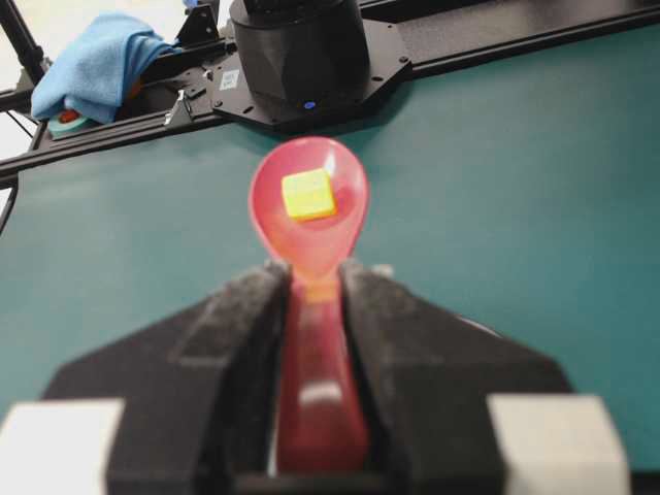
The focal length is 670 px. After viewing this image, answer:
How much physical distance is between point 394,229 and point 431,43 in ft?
1.035

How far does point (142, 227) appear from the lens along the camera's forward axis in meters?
0.599

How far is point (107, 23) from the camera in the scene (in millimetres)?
781

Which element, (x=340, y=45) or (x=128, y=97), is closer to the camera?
(x=340, y=45)

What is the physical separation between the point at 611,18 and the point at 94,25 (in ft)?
1.886

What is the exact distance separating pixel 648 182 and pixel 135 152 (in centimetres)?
48.9

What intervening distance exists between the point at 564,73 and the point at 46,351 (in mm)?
532

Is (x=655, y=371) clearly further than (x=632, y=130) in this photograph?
No

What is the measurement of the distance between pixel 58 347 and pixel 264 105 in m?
0.309

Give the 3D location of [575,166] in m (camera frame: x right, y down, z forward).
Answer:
(0.204, -0.074, 0.547)

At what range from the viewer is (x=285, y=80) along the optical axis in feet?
2.116

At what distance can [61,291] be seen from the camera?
0.554 metres

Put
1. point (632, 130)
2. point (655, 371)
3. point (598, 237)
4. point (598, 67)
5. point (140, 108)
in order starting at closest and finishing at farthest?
1. point (655, 371)
2. point (598, 237)
3. point (632, 130)
4. point (598, 67)
5. point (140, 108)

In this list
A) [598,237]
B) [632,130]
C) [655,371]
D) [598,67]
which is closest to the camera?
[655,371]

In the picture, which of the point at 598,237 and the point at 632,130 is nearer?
the point at 598,237

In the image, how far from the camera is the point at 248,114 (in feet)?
2.188

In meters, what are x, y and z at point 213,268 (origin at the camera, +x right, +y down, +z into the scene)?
(-0.090, 0.009, 0.537)

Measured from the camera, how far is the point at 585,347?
0.413 meters

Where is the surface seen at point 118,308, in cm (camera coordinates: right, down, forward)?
(-16.2, 4.0, 52.3)

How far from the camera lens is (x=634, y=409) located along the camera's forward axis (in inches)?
14.76

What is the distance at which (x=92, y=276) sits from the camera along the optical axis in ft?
1.838

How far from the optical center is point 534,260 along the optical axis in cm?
47.7

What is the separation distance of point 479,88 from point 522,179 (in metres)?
0.160
